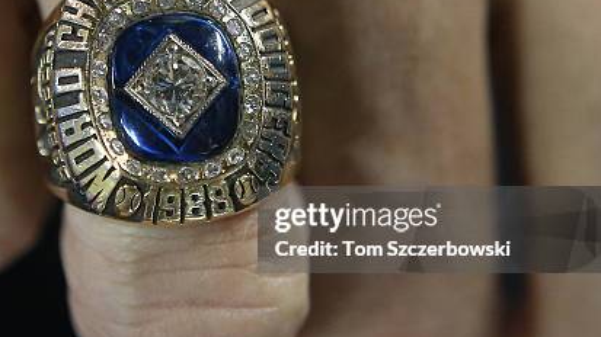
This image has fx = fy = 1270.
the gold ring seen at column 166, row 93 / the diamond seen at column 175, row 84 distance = 0.1 centimetres.
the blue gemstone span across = 1.2 centimetres.
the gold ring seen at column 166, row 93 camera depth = 11.4 centimetres.
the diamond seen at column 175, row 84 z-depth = 11.4 centimetres.
